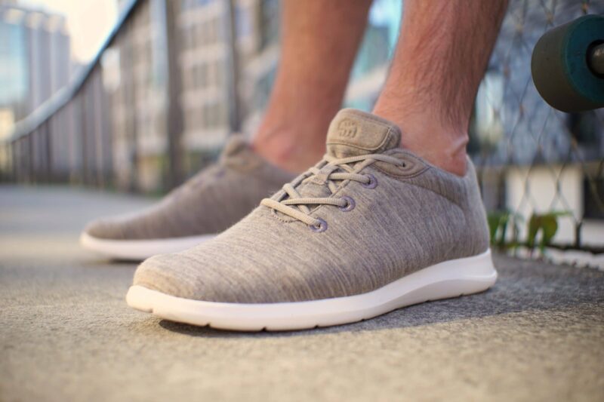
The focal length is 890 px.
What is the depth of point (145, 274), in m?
0.607
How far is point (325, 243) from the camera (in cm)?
64.0
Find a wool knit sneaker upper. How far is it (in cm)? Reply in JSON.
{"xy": [332, 242], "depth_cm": 64.2}
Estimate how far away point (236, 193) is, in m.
0.944
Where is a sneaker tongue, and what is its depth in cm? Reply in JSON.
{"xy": [360, 134], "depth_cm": 68.4}
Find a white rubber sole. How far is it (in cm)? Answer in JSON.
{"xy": [325, 310], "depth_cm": 61.9}
